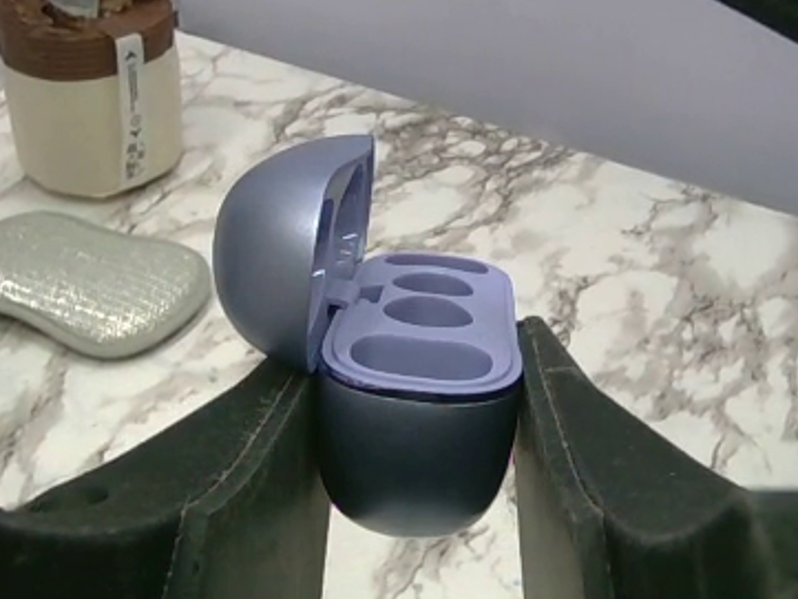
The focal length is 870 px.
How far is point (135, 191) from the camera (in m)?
0.58
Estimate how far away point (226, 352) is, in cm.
46.5
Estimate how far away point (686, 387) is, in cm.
47.0
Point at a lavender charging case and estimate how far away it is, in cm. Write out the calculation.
Location: (407, 341)
Edges: (285, 151), (487, 507)
Size in pixels = sqrt((487 - 285)^2 + (507 - 151)^2) = 409 px
Real size ≈ 5.5 cm
Depth = focal length * real size / size in pixels = 870 * 5.5 / 409 = 11.7 cm
